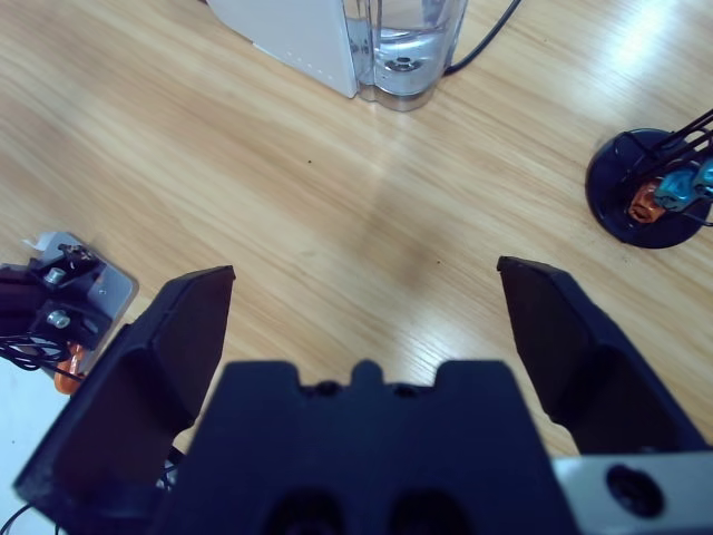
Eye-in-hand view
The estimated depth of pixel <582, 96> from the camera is 31.2 centimeters.
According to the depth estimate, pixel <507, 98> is 31.8 centimeters from the camera.
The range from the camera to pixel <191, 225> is 33.4 centimeters.
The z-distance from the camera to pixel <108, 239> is 34.0 centimeters.
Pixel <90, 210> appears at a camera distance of 34.4 centimeters.
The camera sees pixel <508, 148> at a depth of 31.5 centimeters.
